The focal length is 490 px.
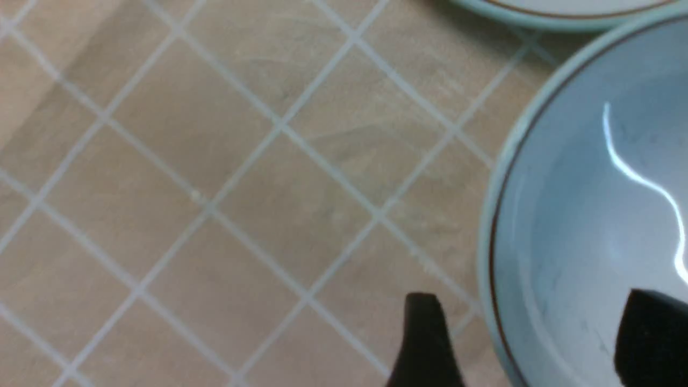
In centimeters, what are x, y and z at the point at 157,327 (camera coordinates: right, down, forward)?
(-7.3, 4.6, 18.1)

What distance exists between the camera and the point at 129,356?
0.182 m

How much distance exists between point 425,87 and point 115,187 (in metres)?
0.118

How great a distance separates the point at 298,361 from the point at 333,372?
1.4cm

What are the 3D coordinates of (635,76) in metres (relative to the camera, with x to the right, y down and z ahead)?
(0.093, -0.042, 0.161)

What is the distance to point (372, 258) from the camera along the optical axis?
0.584ft

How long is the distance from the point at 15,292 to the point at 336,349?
0.121m

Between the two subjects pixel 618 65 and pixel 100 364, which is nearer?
pixel 618 65

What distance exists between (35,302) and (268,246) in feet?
0.294

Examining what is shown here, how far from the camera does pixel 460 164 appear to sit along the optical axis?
0.574 feet

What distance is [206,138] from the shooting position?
0.580 feet

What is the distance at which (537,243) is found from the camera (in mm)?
175

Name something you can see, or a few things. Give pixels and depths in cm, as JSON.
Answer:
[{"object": "bowl", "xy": [590, 214], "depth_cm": 17.4}]

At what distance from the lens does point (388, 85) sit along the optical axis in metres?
0.174

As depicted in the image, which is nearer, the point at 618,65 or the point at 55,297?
the point at 618,65

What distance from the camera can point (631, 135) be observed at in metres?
0.171

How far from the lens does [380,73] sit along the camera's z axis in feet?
0.571
